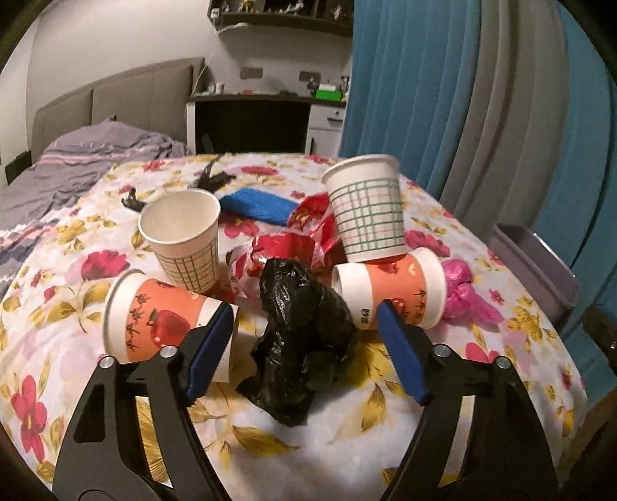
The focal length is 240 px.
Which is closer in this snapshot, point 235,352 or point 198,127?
point 235,352

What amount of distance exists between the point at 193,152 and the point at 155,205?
49.28 inches

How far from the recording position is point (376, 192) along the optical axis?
6.61 inches

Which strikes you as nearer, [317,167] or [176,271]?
[176,271]

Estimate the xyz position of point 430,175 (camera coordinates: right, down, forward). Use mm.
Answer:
(386, -217, 629)

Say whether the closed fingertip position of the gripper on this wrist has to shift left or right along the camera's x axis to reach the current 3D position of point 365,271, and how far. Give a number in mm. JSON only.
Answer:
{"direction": "right", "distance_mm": 44}

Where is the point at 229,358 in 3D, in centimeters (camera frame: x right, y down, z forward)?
(-4.3, 6.3, 11.6)

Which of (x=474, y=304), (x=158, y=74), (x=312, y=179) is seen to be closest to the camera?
(x=474, y=304)

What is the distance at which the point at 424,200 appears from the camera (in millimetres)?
465

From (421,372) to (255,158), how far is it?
568mm

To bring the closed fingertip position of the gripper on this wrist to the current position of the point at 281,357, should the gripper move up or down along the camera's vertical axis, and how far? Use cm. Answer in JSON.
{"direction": "down", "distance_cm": 2.4}

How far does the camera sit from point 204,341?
0.258 feet

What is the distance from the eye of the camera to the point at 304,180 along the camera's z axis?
0.455 metres

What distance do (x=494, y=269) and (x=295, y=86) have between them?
6.034 ft

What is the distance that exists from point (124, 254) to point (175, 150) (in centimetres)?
114.9

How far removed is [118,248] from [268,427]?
26.3cm

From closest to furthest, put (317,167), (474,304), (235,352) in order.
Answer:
1. (235,352)
2. (474,304)
3. (317,167)

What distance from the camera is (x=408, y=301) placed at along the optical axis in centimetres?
15.3

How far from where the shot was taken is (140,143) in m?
1.041

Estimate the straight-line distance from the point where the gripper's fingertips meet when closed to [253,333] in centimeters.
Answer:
7.1

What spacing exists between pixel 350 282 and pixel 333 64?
1982 mm

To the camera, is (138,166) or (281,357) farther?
(138,166)

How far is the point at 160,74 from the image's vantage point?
41.36 inches

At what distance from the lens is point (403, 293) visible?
0.507 ft

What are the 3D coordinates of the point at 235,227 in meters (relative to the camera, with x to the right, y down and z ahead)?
(-0.089, -0.023, 0.293)

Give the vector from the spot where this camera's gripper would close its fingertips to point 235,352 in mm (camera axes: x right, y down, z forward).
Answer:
(-53, 46, 29)

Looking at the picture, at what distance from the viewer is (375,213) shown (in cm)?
16.9
